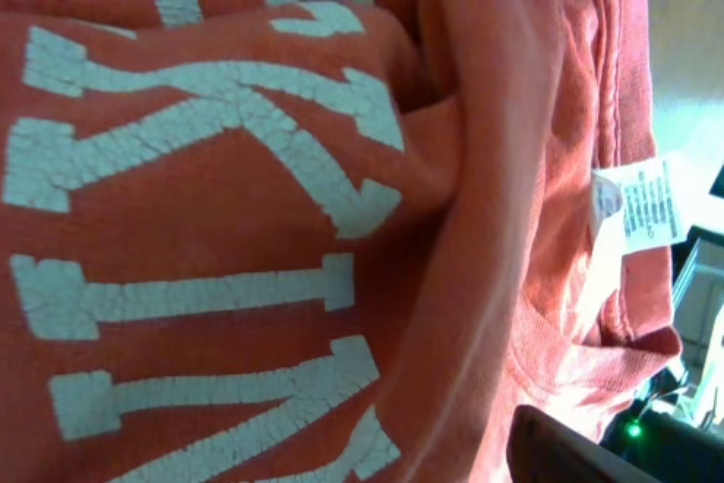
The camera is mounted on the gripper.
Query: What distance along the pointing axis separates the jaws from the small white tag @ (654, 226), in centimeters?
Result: 6.5 cm
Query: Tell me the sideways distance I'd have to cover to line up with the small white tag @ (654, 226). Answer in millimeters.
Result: right: 105 mm
